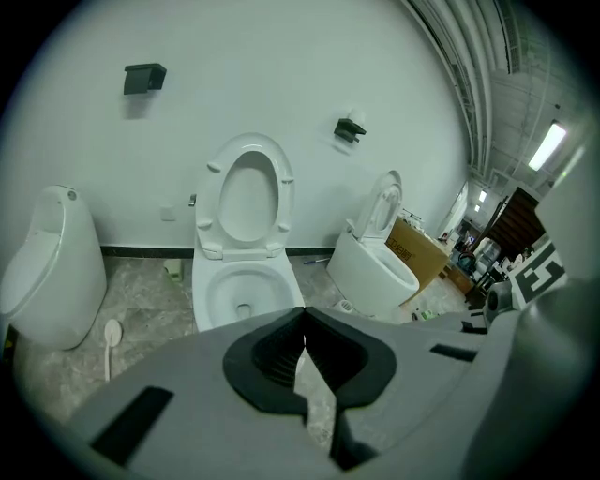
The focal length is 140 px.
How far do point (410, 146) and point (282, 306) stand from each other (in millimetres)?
1722

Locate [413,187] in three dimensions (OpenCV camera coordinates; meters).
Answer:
(1.410, -0.629, 1.448)

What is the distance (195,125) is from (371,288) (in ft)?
4.498

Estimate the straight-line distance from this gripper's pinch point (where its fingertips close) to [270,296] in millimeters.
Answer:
554

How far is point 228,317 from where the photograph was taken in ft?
1.654

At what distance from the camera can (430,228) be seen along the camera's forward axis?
279.3 centimetres

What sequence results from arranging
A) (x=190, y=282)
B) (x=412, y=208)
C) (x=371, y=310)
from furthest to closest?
(x=412, y=208) → (x=371, y=310) → (x=190, y=282)

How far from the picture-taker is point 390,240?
127.4 cm

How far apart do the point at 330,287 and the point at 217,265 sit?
0.911 metres

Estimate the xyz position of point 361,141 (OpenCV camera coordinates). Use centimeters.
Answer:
(43.6, -70.7, 86.7)

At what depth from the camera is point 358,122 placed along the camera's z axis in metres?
0.676

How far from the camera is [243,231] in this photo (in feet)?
1.724

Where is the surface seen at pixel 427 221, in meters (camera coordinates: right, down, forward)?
(2.621, -0.340, 2.376)

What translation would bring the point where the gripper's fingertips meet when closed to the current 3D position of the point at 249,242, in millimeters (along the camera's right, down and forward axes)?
(-203, -37, 406)

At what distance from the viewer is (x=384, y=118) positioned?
0.800m

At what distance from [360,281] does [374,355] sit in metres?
1.021

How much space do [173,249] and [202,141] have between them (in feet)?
2.339

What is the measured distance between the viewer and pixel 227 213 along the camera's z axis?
0.476 meters

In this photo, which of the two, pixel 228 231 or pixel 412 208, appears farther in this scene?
pixel 412 208

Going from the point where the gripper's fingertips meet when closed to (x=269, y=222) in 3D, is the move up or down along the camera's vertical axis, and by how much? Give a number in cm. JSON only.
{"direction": "up", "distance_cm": 11.5}

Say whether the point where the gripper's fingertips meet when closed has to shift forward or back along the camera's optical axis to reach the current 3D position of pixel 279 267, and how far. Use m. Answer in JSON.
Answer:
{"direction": "forward", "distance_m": 0.467}

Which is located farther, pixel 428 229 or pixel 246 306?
pixel 428 229

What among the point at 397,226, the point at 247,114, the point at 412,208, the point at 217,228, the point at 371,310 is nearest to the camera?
the point at 217,228

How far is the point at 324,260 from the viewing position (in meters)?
1.392

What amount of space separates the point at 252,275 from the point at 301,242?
69.0cm

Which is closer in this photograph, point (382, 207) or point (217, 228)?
point (217, 228)

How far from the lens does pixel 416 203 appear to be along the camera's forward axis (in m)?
1.713
